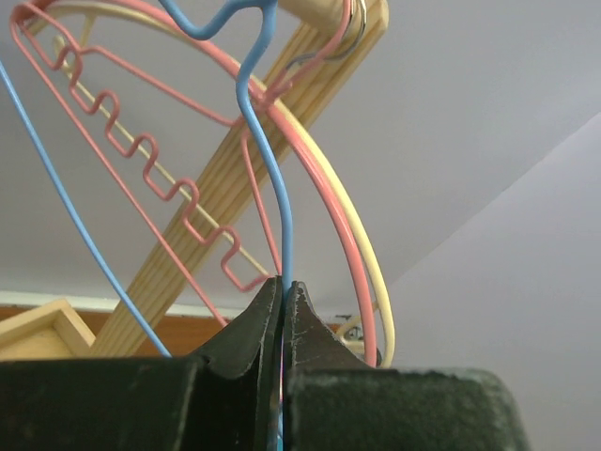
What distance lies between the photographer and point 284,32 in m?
0.398

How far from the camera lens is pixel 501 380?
29.34 inches

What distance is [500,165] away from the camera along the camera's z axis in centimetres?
74.6

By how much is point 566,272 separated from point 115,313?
781 mm

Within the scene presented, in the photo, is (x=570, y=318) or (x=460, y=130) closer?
(x=460, y=130)

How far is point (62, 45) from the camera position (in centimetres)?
30.2

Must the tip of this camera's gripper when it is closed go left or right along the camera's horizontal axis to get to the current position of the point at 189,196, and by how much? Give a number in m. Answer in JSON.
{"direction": "left", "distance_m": 0.091}

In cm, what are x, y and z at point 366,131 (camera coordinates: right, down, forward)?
(9.2, -14.8, 55.8)

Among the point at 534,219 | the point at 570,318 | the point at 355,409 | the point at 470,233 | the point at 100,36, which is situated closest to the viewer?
the point at 355,409

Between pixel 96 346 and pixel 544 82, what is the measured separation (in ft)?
2.565

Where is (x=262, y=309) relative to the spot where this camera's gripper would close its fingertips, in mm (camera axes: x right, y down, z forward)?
(-5, 0, -40)

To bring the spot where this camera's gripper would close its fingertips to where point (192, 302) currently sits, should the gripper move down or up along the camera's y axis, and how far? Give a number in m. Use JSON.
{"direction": "down", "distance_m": 0.122}

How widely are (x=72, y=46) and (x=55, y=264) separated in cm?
38.4

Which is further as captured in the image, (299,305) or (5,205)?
(5,205)

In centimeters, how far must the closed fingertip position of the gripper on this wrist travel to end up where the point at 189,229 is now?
19.7

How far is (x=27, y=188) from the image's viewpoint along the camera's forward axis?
0.444m

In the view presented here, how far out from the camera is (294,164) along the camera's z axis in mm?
566

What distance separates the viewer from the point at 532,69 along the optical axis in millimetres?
575

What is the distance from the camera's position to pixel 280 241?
2.278 ft

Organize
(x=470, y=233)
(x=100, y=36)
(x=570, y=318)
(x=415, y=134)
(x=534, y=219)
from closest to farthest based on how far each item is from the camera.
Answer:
(x=100, y=36) → (x=415, y=134) → (x=570, y=318) → (x=534, y=219) → (x=470, y=233)

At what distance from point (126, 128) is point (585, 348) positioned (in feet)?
2.717

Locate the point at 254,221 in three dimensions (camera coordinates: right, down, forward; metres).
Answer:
(-0.089, -0.013, 0.636)

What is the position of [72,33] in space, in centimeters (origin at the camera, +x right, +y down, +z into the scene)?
(-19.7, -16.5, 30.5)

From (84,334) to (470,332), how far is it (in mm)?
747

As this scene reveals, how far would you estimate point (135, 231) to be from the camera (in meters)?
0.555

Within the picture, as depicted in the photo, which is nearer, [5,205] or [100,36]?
[100,36]

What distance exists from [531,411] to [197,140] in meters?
0.773
